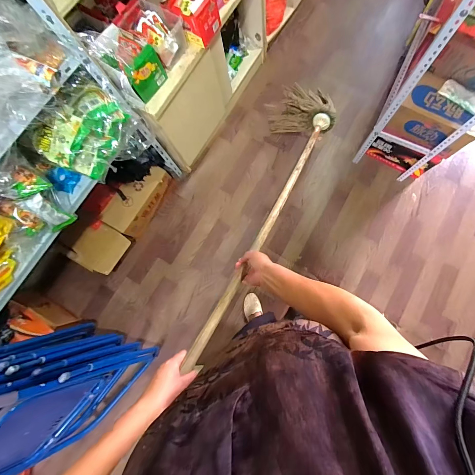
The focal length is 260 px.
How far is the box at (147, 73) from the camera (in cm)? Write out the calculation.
Endpoints: (160, 58), (133, 89)
Actual size ≈ 15.2 cm
Apparent size = √((160 − 133)² + (89 − 58)²) = 41 px
Distance from the camera = focal length × actual size ÷ apparent size = 260 × 15.2 ÷ 41 = 96.4 cm
